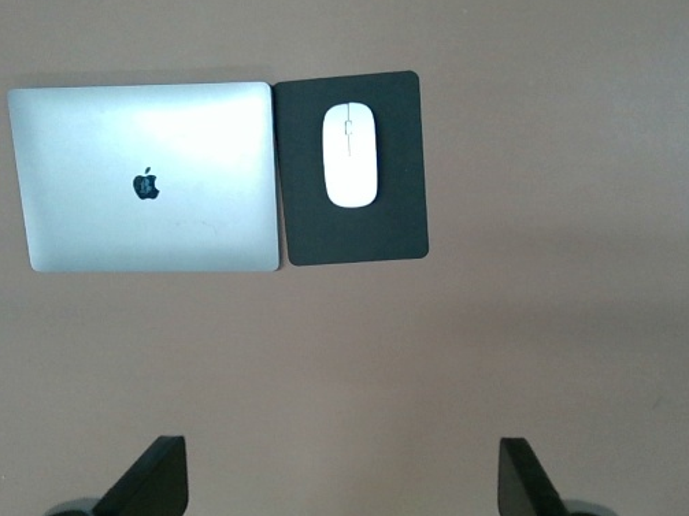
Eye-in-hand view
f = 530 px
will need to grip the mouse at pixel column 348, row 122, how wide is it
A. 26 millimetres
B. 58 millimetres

B.

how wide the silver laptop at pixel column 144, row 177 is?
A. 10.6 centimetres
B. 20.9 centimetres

B.

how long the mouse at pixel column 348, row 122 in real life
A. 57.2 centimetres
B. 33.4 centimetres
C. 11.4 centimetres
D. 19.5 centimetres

C.

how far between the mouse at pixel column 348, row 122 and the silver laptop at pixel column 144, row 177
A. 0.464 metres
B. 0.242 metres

B.

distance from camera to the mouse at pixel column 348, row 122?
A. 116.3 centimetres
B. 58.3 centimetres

B.

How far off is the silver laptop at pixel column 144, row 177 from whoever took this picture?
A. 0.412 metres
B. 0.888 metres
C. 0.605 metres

C.

